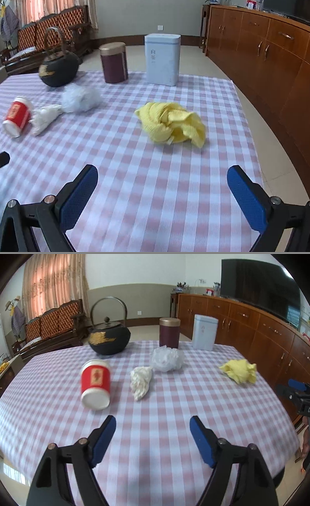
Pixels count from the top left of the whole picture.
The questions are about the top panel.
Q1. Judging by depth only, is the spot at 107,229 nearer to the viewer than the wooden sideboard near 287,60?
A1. yes

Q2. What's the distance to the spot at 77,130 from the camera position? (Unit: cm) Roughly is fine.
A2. The depth is 28 centimeters.

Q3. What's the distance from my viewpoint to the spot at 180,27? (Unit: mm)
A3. It's about 2129 millimeters away.

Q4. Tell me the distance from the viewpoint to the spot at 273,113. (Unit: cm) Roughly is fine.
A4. It's about 85 centimeters away.

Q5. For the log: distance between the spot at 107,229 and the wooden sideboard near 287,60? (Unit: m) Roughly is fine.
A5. ~1.11 meters

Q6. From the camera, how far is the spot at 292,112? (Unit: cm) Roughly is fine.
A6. About 66 centimeters from the camera.

